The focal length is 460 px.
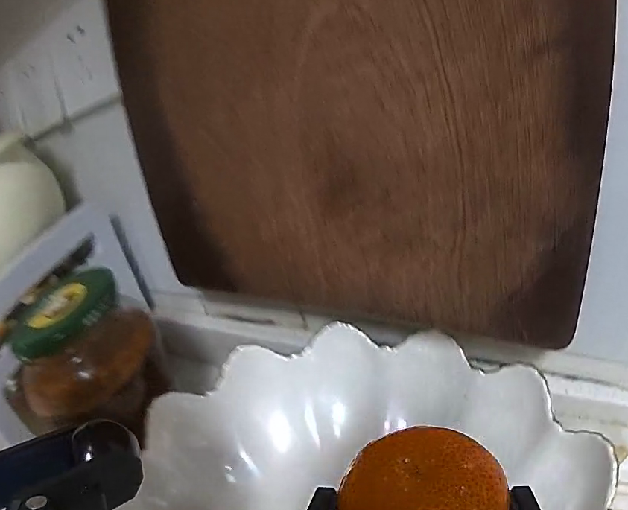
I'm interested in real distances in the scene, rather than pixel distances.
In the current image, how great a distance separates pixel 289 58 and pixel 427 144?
3.02 inches

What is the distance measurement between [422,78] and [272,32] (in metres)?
0.07

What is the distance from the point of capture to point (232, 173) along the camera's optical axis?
0.25m

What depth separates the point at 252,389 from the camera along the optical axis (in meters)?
0.28

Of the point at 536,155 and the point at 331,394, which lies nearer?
the point at 536,155

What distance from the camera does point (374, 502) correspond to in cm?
9.1

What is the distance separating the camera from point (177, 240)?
0.31 metres

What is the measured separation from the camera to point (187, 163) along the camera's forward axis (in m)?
0.27

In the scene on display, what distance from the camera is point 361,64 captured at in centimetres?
18.7

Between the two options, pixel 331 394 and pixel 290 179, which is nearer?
pixel 290 179

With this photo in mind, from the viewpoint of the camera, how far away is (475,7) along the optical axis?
0.492 feet

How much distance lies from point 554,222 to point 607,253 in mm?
54

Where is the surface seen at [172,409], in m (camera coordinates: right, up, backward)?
(-0.091, -0.089, -0.264)

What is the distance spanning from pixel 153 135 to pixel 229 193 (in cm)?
6.8

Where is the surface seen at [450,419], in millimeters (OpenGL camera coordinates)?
(80, -97, -252)

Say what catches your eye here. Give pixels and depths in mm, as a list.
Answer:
- round orange mandarin (423, 508): 85 mm

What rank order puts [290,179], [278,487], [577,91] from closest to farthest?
[577,91]
[290,179]
[278,487]

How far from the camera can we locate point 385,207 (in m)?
0.21
